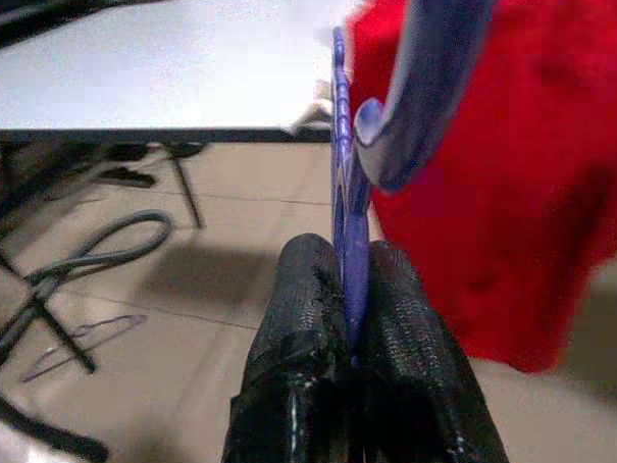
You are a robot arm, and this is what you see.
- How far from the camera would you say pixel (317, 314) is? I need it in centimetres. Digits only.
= 6.4
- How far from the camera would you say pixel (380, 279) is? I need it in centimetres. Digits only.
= 7.3
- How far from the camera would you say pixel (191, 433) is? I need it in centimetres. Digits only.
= 83.5
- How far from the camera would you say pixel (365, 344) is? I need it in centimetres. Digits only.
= 6.5
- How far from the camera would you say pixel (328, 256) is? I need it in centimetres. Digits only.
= 7.9
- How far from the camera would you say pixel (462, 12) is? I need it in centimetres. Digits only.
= 6.2
